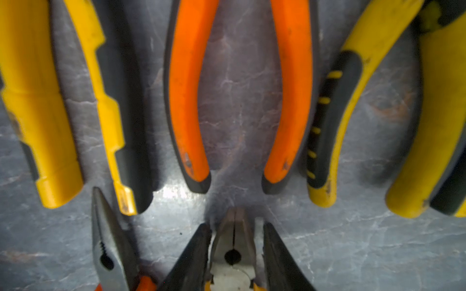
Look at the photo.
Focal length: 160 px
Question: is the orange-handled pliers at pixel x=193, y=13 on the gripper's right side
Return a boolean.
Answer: false

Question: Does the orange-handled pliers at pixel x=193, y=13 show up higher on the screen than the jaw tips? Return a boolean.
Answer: true

